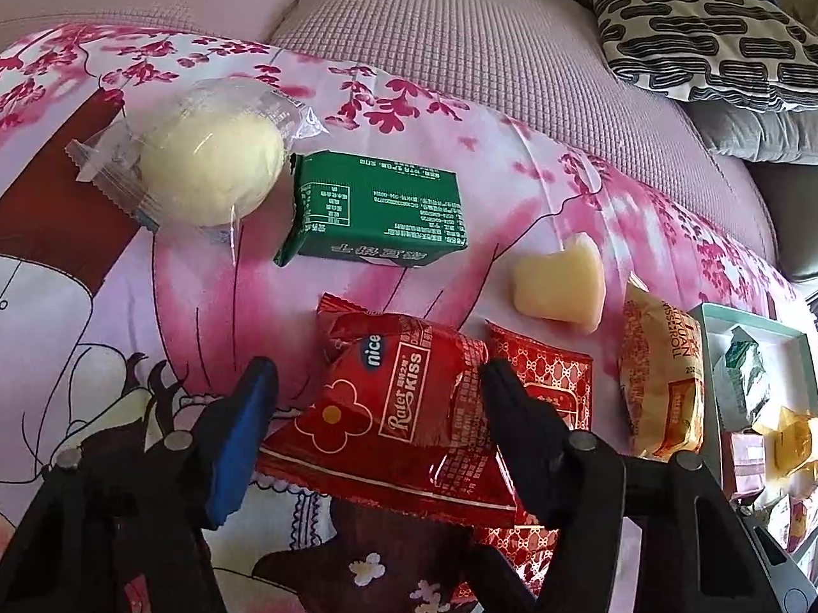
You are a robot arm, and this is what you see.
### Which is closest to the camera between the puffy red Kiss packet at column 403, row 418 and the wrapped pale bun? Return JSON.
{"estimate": "puffy red Kiss packet"}

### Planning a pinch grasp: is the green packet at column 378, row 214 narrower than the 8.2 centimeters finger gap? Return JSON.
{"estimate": true}

